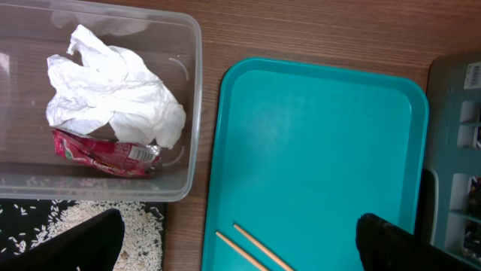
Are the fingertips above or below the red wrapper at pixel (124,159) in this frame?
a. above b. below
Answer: b. below
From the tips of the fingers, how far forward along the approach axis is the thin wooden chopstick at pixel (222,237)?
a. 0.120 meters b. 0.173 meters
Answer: b. 0.173 meters
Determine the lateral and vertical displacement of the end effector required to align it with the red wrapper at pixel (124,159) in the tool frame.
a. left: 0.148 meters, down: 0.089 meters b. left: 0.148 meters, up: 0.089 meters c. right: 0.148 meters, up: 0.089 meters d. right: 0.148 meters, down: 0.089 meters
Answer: a. left: 0.148 meters, down: 0.089 meters
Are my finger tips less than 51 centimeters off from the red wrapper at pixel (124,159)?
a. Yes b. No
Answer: a. Yes
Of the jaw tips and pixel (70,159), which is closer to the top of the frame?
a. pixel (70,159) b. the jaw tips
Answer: a. pixel (70,159)
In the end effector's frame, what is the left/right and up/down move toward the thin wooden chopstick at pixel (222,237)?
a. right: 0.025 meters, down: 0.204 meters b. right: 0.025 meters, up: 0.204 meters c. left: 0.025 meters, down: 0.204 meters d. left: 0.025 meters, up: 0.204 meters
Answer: c. left: 0.025 meters, down: 0.204 meters
